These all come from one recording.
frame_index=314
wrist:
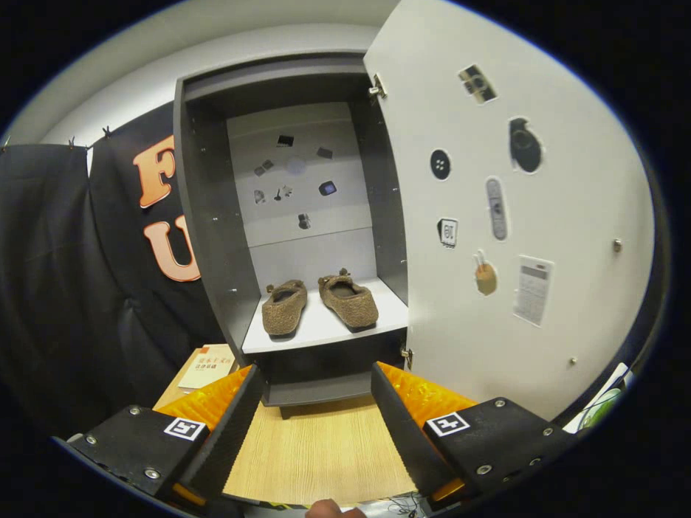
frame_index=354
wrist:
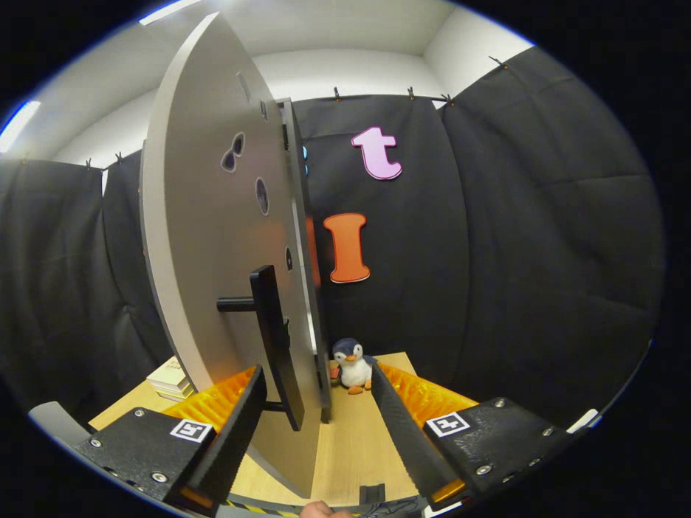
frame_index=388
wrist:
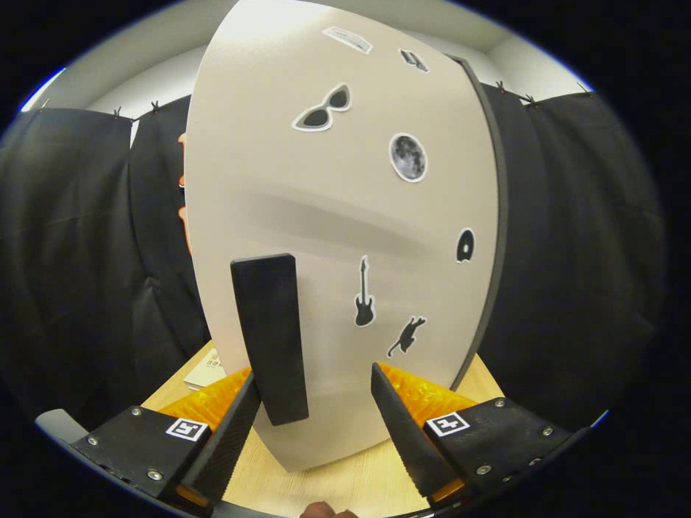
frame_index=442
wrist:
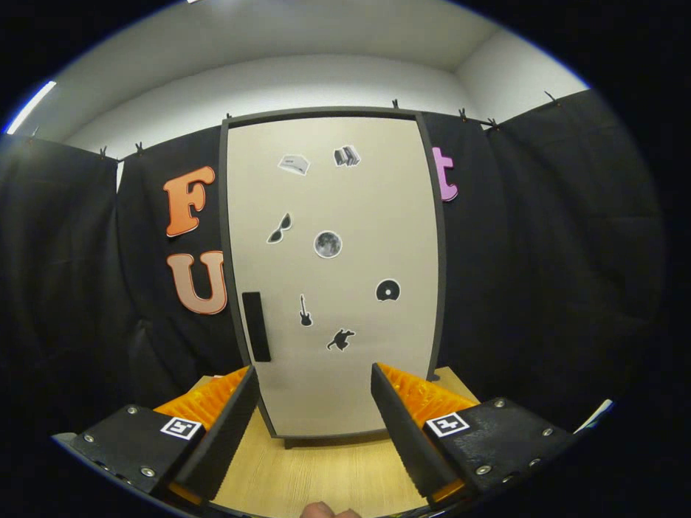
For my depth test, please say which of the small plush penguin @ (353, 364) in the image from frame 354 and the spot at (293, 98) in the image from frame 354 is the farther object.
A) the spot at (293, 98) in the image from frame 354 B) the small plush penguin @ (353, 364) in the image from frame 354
A
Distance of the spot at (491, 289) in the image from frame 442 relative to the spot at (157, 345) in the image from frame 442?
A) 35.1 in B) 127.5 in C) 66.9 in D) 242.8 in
C
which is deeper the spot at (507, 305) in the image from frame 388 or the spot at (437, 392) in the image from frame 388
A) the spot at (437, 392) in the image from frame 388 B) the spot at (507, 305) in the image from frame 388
B
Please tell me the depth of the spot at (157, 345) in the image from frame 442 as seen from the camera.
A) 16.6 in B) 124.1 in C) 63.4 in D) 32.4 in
D
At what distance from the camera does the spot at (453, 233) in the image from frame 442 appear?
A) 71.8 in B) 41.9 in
B
